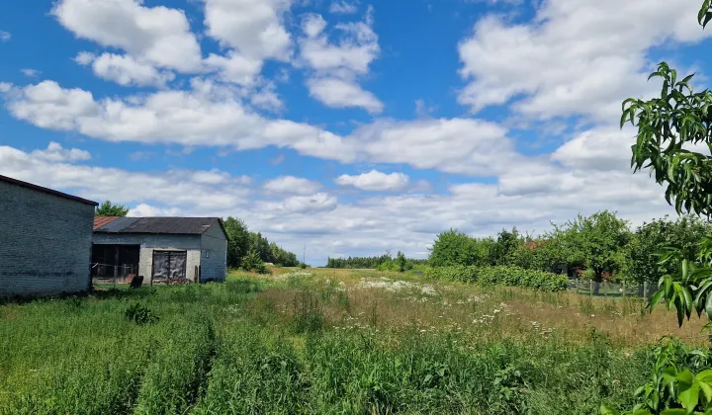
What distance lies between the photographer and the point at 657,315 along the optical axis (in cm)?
1502

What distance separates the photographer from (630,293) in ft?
89.5

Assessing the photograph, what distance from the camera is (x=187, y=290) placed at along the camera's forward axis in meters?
21.9

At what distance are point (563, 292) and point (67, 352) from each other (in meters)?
24.8

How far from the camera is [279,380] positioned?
6.07 meters

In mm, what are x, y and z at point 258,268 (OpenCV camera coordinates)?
(-12857, 8027, 57344)

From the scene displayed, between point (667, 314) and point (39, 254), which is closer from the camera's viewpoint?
point (667, 314)

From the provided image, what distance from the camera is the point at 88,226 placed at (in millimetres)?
24969

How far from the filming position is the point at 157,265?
34.7 m

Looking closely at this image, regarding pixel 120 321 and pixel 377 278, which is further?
pixel 377 278

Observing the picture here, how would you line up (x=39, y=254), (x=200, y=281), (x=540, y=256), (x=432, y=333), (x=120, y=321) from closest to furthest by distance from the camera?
(x=432, y=333), (x=120, y=321), (x=39, y=254), (x=200, y=281), (x=540, y=256)

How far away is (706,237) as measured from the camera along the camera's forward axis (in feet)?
7.70

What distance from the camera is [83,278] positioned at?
952 inches

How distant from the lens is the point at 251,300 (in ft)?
56.5

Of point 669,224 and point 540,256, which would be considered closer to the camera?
point 669,224

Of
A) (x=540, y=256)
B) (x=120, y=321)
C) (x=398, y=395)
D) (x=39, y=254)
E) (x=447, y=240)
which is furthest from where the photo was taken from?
(x=447, y=240)

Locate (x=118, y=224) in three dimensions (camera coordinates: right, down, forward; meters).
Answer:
(-20.02, 1.46, 36.56)

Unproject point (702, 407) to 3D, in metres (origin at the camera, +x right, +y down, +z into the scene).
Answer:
(1.54, 0.89, 1.93)

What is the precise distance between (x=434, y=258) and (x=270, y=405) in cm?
5746

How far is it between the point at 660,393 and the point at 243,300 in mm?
16620

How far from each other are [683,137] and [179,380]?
668 cm

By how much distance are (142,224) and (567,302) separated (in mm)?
32354

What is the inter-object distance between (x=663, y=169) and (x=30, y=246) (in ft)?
83.0
